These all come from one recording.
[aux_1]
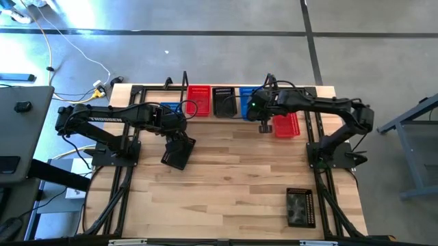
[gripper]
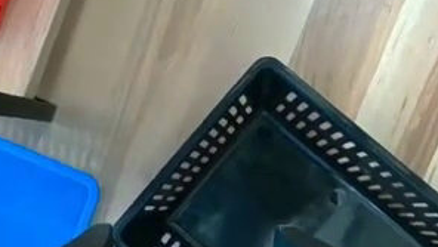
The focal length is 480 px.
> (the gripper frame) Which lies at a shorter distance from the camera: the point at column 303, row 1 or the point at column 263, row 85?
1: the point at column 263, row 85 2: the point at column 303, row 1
1
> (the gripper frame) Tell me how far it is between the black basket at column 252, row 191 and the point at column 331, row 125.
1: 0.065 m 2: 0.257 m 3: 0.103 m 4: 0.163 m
1
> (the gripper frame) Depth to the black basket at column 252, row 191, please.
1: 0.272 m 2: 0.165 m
1
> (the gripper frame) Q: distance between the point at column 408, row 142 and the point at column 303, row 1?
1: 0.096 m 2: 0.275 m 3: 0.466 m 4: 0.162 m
1
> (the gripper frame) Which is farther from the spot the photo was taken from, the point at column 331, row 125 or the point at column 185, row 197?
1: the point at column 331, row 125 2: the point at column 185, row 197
2
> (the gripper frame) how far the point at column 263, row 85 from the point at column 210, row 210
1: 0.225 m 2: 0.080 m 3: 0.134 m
2
